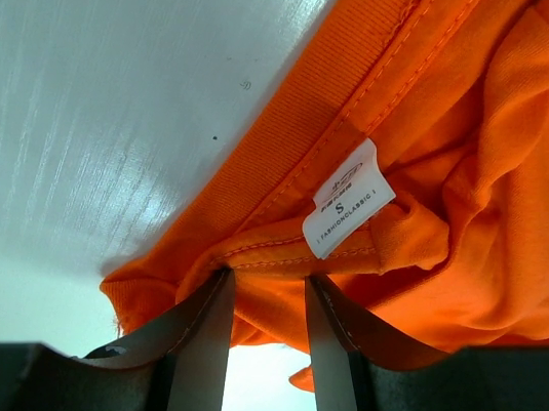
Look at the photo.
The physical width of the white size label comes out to 1.0 in.
